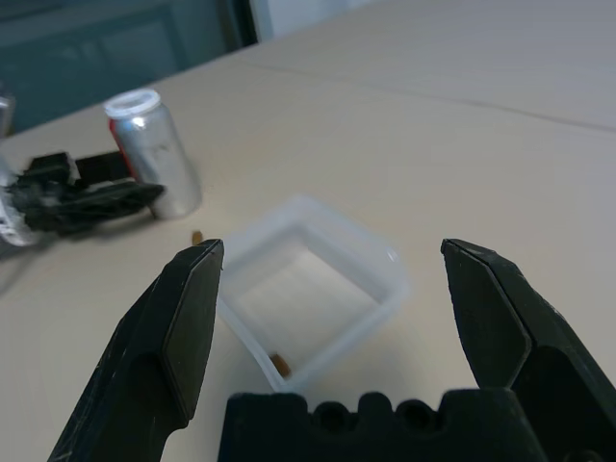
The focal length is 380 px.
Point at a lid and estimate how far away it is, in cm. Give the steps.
Position in the image: (131, 103)
Edges: (105, 111), (159, 95)
Size in the image = √((159 - 105)² + (111 - 95)²) = 56 px
True size ≈ 4.6 cm
Depth = focal length · true size / size in the image = 380 · 4.6 / 56 = 31.2 cm
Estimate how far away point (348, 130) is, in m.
0.462
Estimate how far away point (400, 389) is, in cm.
20.7
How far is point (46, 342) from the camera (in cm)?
27.4
